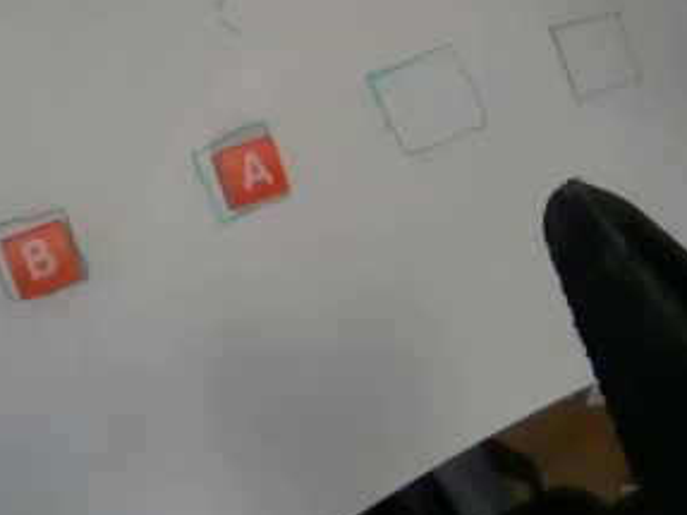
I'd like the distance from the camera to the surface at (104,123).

roughly 14.4 inches

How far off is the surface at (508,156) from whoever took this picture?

roughly 18.2 inches

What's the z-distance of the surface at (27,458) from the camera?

roughly 13.6 inches

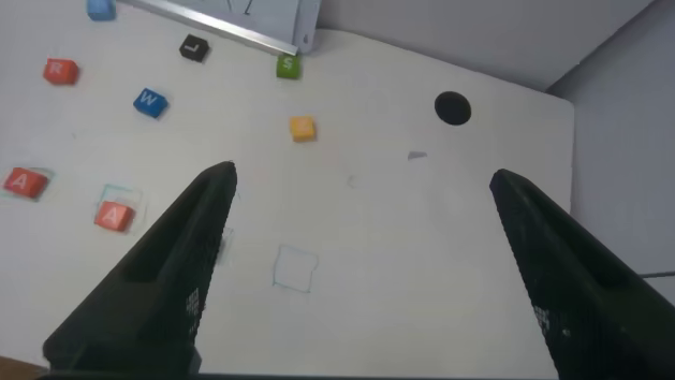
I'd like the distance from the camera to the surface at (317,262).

roughly 17.4 inches

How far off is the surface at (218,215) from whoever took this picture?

roughly 4.1 inches

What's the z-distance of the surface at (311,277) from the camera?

roughly 17.1 inches

